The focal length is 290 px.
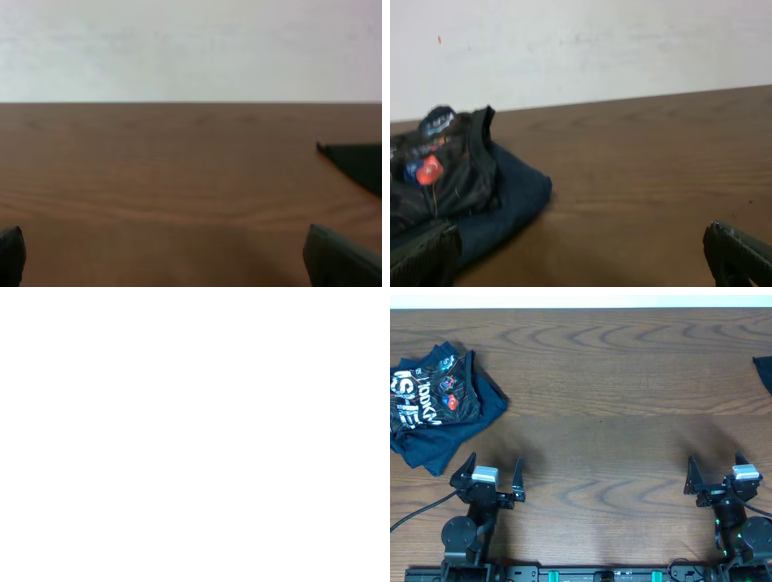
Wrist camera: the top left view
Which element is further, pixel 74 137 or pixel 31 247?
pixel 74 137

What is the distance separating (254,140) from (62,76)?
0.422 metres

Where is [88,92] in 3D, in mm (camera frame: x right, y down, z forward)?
(-228, -113, 609)

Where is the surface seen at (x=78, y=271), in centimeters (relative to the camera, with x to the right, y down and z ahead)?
(-10.9, 12.4, 26.5)

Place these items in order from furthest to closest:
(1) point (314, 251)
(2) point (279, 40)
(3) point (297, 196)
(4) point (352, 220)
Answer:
(2) point (279, 40) → (3) point (297, 196) → (4) point (352, 220) → (1) point (314, 251)

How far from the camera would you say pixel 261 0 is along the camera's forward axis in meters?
0.522

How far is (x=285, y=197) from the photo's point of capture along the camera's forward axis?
36.4cm

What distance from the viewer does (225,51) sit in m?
0.565

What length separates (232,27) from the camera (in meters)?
0.544

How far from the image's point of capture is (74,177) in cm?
38.9

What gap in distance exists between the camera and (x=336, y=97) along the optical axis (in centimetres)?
61.2

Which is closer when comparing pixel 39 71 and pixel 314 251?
pixel 314 251

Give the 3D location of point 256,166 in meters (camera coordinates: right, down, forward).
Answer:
(0.093, 0.033, 0.420)

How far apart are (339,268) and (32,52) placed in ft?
2.139

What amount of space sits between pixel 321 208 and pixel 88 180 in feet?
0.979

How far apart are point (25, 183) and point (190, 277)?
265mm

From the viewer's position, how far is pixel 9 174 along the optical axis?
39.1 centimetres

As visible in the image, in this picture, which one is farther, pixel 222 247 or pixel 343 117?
pixel 343 117

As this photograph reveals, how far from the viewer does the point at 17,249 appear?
87 millimetres

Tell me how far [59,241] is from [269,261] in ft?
0.718

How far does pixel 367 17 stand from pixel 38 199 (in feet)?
2.032

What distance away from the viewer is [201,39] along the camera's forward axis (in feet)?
1.816

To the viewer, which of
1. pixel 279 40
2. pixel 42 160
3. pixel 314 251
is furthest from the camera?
pixel 279 40
